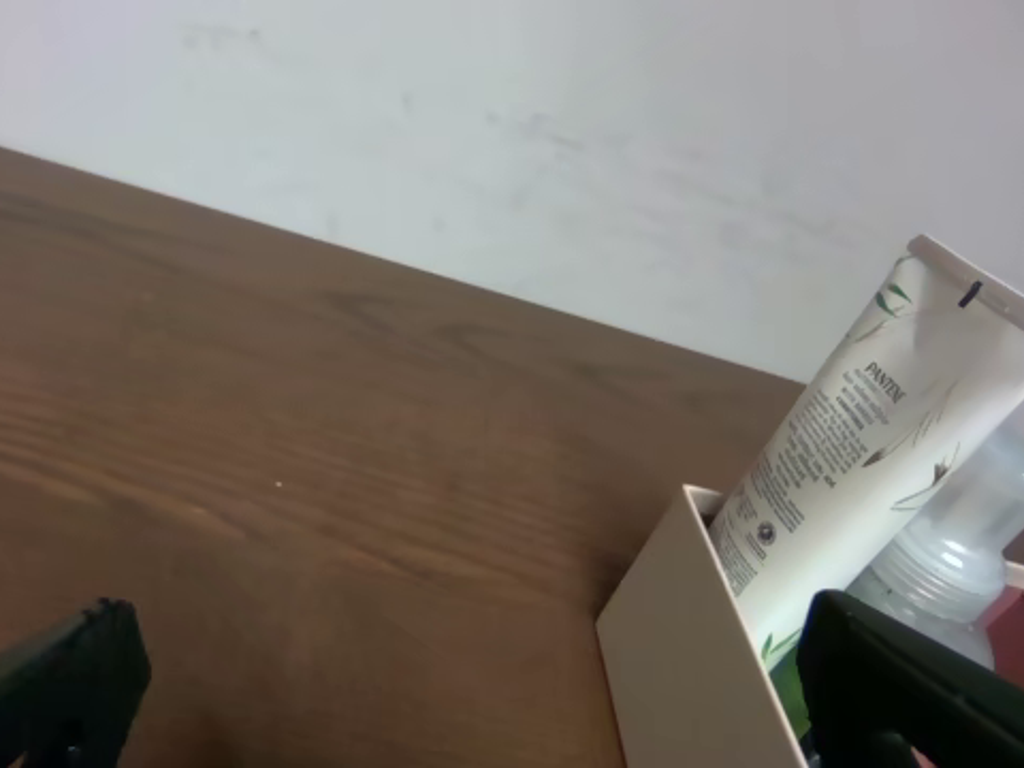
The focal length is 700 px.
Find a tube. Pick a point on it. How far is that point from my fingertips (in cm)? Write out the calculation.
Where the fingertips would meet: at (447, 630), depth ≈ 9.5 cm
Tube: at (950, 348), depth ≈ 20.5 cm
Ahead = object depth - fingertip depth = 20.5 - 9.5 = 11.0 cm
Right of the fingertips ≈ 14.9 cm
Down from the fingertips ≈ -4.5 cm
Distance = √(ahead² + right² + down²) = √(11.0² + 14.9² + (-4.5)²) = 19.1 cm
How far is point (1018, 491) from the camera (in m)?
0.221
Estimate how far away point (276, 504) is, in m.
0.337
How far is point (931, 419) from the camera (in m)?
0.205
